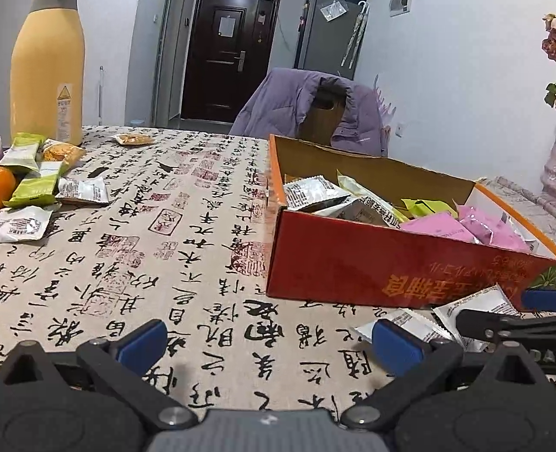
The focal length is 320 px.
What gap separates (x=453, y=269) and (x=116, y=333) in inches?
9.53

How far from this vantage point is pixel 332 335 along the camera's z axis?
0.205 m

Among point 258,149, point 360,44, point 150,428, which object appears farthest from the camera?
point 360,44

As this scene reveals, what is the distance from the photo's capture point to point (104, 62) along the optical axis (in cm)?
212.3

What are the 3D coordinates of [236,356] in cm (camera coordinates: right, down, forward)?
(-2.4, 7.5, 17.5)

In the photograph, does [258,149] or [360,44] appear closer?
[258,149]

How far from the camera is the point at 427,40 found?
1524 mm

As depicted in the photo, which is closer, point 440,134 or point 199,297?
point 199,297

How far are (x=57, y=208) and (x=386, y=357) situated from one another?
1.068 ft

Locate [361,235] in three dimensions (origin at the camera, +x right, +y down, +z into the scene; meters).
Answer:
(0.054, 0.006, 0.203)

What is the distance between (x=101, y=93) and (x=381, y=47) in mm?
2310

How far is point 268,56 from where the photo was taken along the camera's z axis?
4.193m

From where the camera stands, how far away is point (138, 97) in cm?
263.5

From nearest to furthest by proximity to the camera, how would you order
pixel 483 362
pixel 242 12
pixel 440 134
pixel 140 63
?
pixel 483 362 < pixel 440 134 < pixel 140 63 < pixel 242 12

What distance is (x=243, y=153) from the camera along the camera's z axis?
0.556 metres

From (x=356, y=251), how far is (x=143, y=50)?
301.0 centimetres

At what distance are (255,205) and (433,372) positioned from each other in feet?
1.002

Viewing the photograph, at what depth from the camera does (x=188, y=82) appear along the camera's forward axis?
13.842 feet

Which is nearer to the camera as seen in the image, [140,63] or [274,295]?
[274,295]

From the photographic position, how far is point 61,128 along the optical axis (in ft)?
1.357

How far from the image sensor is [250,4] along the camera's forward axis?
3.777 m

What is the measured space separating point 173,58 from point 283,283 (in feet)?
13.486

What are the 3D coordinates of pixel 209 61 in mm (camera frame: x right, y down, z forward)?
(-958, -2372, 4121)
